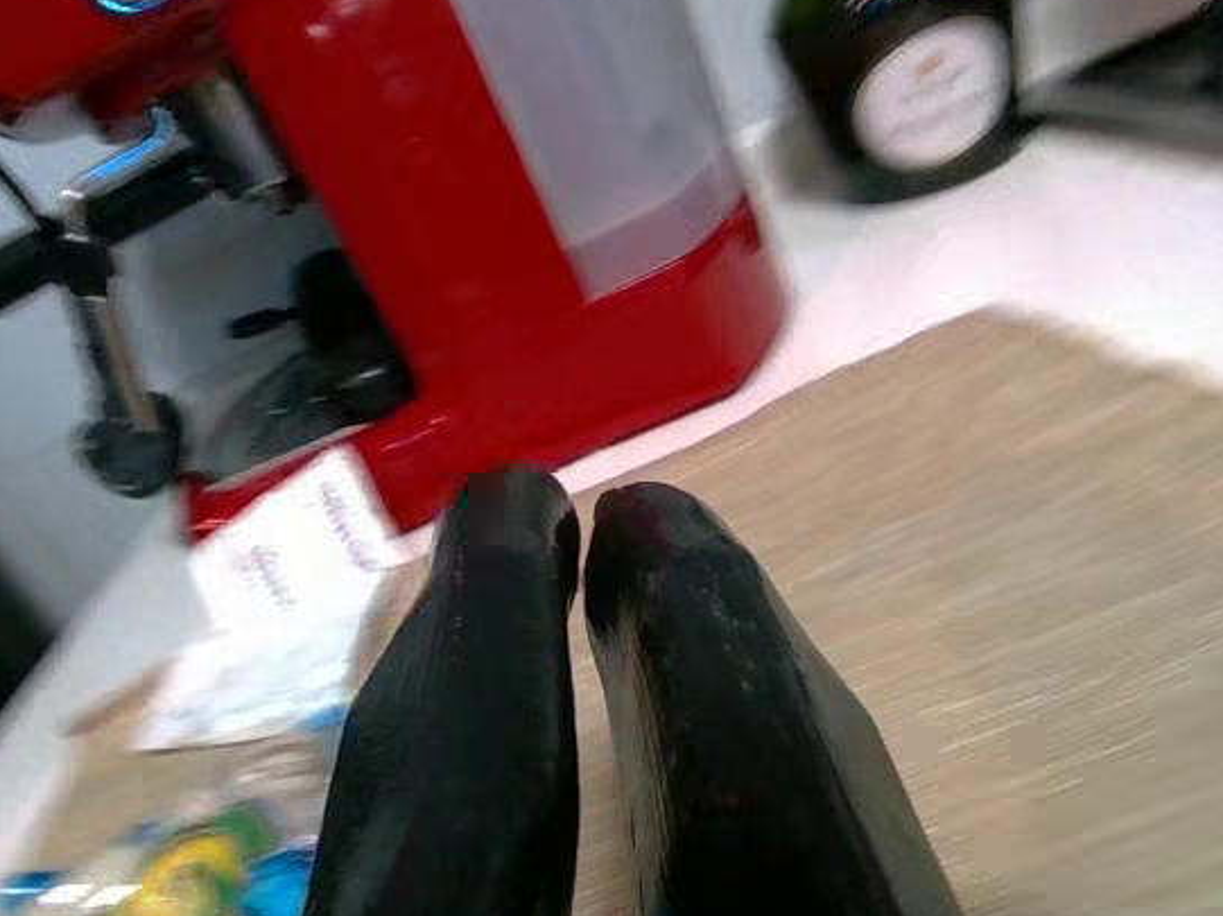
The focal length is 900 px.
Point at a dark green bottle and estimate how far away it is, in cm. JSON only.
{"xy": [894, 19], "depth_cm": 37.0}
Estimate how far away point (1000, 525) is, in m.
0.202
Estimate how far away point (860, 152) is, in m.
0.407
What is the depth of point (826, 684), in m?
0.066
